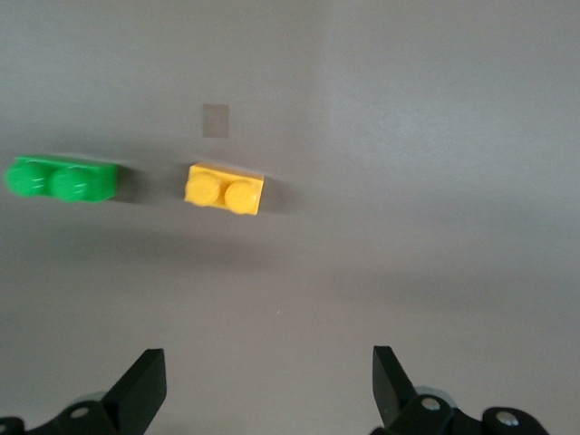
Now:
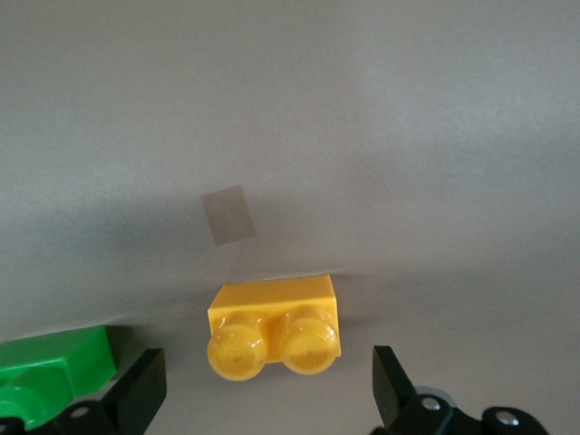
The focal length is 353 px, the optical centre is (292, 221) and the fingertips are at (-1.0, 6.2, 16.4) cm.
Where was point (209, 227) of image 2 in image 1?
[202, 124]
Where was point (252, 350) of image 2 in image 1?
[211, 189]
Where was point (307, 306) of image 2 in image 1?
[246, 180]
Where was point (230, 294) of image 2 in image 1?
[205, 165]
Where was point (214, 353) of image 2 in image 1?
[190, 184]
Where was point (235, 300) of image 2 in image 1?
[207, 167]
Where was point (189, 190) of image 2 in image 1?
[196, 97]
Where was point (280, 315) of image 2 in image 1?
[230, 181]
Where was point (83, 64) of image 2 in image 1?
out of view
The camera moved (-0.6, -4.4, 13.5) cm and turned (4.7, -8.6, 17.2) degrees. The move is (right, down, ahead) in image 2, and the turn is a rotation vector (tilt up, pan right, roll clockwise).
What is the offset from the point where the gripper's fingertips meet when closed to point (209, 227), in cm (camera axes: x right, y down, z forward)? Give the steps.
Same point in image 1: (202, 124)
Lens distortion: small
Corrected for the turn = (202, 124) rotated by (-4.7, 8.6, -17.2) degrees = (238, 178)
Disparity in y = 178 - 227 = -49 px
Pixels from centre = 178 - 221 = -43 px
Depth = (focal length * move down - pixels from centre * move ahead) / disparity = (353 * (-4.4) - (-43) * 13.5) / (-49) = (-1553.2 - (-580.5)) / (-49) = -972.7 / (-49) = 19.9 cm
Right of the camera = (x - centre x) * depth / focal length = (209 - 292) * 19.9 / 353 = -4.7 cm
Down from the camera = (y - centre y) * depth / focal length = (227 - 221) * 19.9 / 353 = 0.3 cm
Offset = (right, down, depth) - fingertips = (-4.7, 0.3, 19.9) - (-1.0, 6.2, 16.4) = (-3.7, -5.9, 3.5) cm
If I closed now, would that point be between the fingertips? no
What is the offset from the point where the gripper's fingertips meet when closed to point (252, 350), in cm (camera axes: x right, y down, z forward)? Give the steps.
Same point in image 1: (211, 189)
Lens distortion: small
Corrected for the turn = (211, 189) rotated by (-4.7, 8.6, -17.2) degrees = (263, 235)
Disparity in y = 235 - 350 = -115 px
Pixels from centre = 235 - 221 = 14 px
Depth = (focal length * move down - pixels from centre * move ahead) / disparity = (353 * (-4.4) - 14 * 13.5) / (-115) = (-1553.2 - 189) / (-115) = -1742.2 / (-115) = 15.1 cm
Right of the camera = (x - centre x) * depth / focal length = (252 - 292) * 15.1 / 353 = -1.7 cm
Down from the camera = (y - centre y) * depth / focal length = (350 - 221) * 15.1 / 353 = 5.5 cm
Offset = (right, down, depth) - fingertips = (-1.7, 5.5, 15.1) - (-1.0, 6.2, 16.4) = (-0.7, -0.7, -1.3) cm
If I closed now, would that point be between the fingertips? yes
